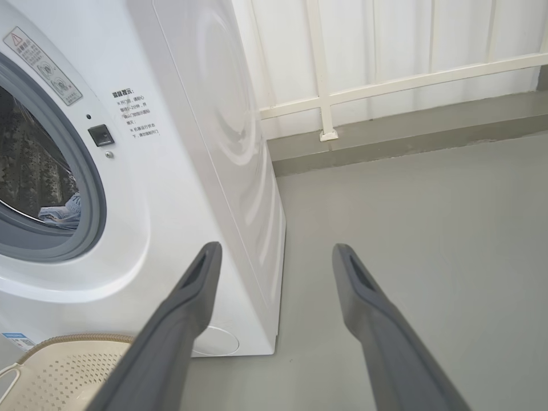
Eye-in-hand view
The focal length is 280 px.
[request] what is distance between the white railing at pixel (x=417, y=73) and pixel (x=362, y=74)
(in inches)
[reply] 7.7 inches.
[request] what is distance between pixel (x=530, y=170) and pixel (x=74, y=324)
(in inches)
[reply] 46.8 inches.
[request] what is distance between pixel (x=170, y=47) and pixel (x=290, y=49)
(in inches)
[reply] 32.7 inches.
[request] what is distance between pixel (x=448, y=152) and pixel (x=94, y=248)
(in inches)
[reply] 42.3 inches.
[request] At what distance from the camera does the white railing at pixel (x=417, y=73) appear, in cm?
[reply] 101.9 centimeters.
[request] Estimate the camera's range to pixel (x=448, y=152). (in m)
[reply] 0.986 meters.
